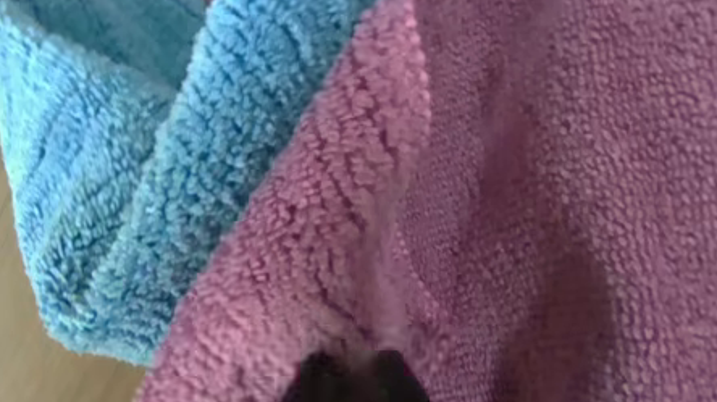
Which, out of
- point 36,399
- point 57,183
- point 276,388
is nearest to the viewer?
point 276,388

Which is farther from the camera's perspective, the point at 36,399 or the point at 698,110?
the point at 36,399

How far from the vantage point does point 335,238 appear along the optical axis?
0.303ft

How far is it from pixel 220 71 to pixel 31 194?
5.9cm

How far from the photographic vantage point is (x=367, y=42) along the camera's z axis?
9.2 centimetres

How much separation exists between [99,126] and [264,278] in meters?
0.05

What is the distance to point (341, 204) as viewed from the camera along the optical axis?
0.303 feet

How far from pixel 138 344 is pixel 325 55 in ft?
0.21

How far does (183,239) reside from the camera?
0.09m

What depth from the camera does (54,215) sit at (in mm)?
109

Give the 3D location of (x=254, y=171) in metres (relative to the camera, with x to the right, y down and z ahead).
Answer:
(-0.019, -0.005, 0.094)

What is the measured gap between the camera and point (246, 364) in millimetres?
92

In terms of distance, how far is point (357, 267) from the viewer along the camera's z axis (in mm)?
94

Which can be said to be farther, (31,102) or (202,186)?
(31,102)

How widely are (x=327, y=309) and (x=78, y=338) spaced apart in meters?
0.05

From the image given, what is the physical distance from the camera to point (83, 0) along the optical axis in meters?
0.15

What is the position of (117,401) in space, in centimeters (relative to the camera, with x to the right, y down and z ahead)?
(-11.5, 9.5, 24.5)

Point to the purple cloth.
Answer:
(611, 186)
